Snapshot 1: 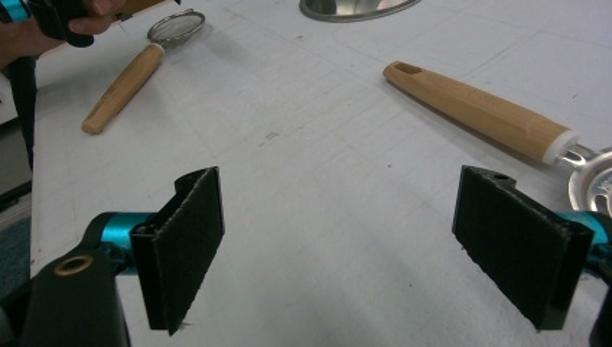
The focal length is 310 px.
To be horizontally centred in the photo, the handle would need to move left.
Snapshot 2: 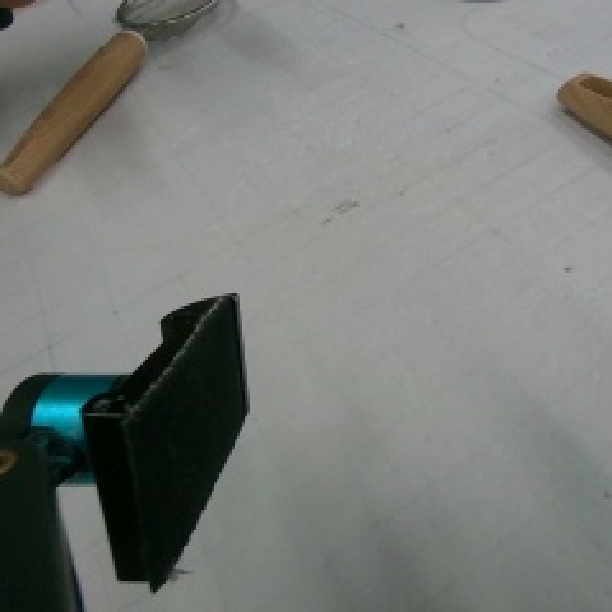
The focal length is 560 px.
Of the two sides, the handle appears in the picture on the left.
